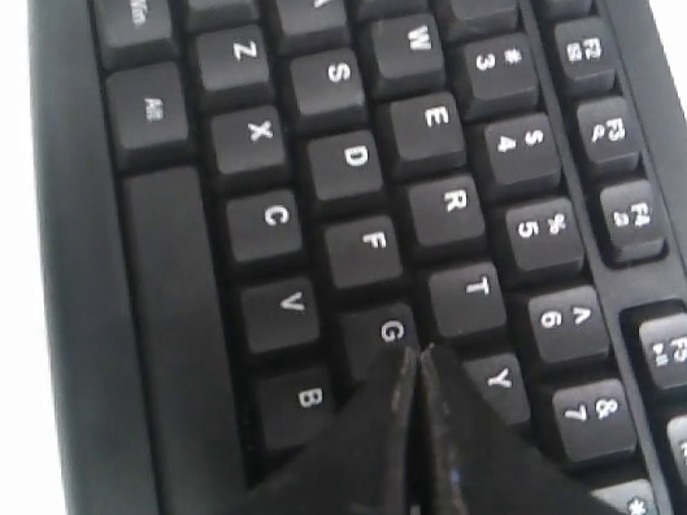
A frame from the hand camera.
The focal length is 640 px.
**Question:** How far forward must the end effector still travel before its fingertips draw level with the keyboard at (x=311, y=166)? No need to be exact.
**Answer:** Approximately 3 cm.

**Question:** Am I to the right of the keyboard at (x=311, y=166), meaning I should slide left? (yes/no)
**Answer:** yes

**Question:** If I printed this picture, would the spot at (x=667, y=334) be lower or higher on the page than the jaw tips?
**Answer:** Higher.

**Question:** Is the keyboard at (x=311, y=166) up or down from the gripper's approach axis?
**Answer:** Up.

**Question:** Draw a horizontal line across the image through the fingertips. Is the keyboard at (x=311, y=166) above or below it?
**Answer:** Above.

